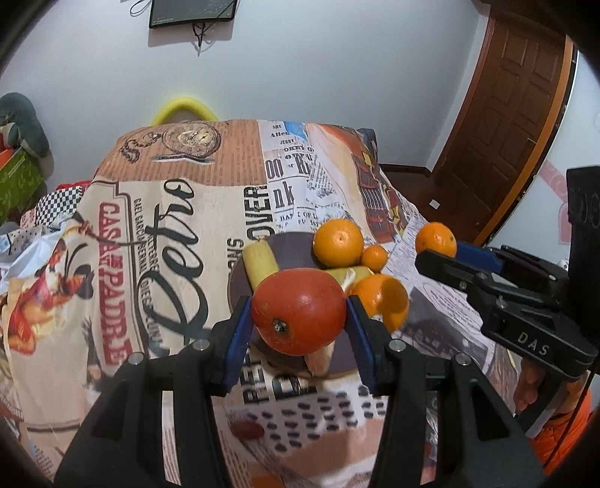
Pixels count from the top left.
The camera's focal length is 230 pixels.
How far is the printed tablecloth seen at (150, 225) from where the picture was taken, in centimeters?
roughly 28 cm
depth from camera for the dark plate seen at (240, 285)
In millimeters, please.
roughly 236 mm
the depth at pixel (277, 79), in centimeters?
roughly 100 cm
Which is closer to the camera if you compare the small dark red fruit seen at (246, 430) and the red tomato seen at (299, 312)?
the red tomato
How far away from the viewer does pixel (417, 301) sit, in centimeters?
roughly 28 cm
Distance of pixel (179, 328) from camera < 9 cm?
no
